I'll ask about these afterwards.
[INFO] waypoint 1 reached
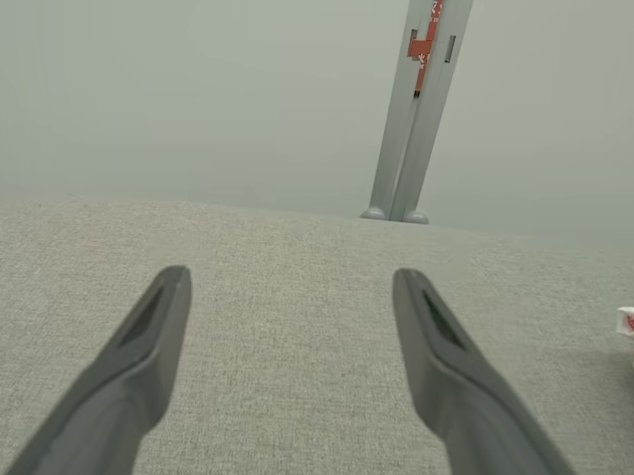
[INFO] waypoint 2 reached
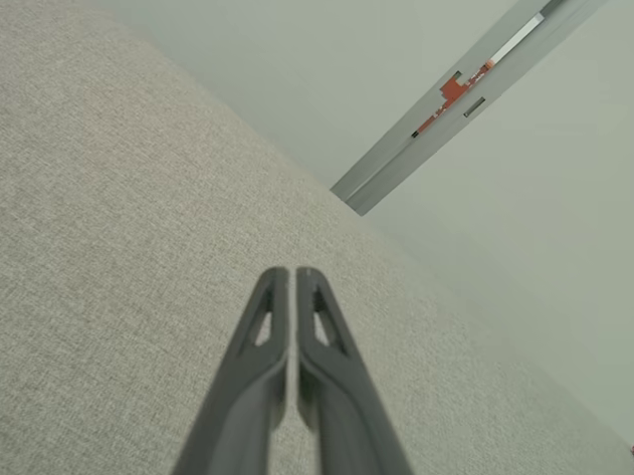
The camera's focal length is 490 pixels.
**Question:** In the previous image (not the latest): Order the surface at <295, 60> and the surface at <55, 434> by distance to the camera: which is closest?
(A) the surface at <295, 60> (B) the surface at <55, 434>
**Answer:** B

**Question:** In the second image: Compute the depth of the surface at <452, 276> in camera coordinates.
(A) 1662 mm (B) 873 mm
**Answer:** B

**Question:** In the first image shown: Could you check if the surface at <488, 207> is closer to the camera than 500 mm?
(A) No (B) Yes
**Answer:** A

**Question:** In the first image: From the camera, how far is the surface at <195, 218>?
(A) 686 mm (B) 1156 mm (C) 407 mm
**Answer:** C

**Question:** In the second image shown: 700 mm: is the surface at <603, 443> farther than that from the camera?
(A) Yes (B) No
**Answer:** B

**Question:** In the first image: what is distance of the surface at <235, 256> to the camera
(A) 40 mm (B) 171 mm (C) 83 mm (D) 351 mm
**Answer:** D

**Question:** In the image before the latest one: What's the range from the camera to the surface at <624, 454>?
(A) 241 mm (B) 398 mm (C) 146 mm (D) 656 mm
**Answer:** A

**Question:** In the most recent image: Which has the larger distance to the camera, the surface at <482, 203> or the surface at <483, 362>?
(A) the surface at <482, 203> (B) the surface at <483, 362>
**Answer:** A

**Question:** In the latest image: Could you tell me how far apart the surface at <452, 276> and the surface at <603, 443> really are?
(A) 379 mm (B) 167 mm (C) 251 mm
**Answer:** A

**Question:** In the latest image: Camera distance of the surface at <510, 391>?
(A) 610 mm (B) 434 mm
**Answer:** B

